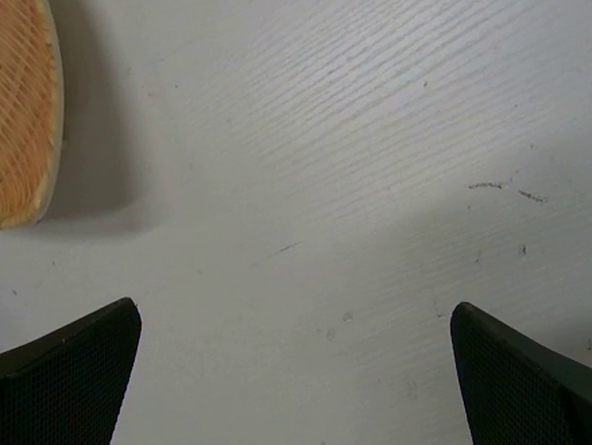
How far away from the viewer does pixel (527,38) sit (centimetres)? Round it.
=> 24 centimetres
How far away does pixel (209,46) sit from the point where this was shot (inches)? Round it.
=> 12 inches
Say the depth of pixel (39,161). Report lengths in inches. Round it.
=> 13 inches
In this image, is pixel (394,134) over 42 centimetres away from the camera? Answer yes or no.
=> no
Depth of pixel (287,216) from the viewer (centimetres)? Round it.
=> 30 centimetres
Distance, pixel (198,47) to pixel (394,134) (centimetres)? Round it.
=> 13 centimetres
